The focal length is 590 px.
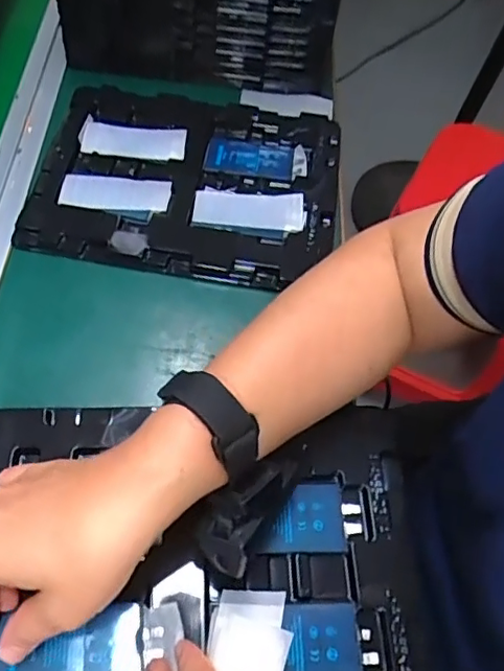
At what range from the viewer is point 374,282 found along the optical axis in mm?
350

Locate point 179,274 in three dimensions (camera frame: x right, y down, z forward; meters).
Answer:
(-0.064, -0.053, 0.509)

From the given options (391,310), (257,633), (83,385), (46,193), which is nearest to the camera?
(257,633)

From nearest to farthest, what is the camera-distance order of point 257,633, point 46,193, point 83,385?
point 257,633 → point 83,385 → point 46,193

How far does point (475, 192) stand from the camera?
0.320 m

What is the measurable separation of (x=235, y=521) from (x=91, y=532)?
0.266ft

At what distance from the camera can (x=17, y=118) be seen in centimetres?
58.8

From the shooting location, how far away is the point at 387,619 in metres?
0.351

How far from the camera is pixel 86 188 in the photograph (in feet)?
1.757

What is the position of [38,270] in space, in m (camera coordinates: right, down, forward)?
(-0.181, -0.055, 0.489)

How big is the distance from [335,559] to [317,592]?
0.022 meters

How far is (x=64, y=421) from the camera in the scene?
399 mm

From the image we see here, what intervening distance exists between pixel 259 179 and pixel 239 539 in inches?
14.80

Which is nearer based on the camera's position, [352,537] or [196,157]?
[352,537]

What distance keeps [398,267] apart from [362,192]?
128.6 cm

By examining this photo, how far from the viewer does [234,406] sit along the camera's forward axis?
30.4 centimetres

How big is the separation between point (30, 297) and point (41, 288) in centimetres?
1.2

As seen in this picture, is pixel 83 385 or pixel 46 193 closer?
pixel 83 385

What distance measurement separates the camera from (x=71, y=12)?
0.576m

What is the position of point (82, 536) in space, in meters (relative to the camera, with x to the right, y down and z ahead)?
(-0.078, 0.092, 0.264)

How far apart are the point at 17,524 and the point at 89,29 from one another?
51.5 centimetres

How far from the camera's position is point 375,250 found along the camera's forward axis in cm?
36.4
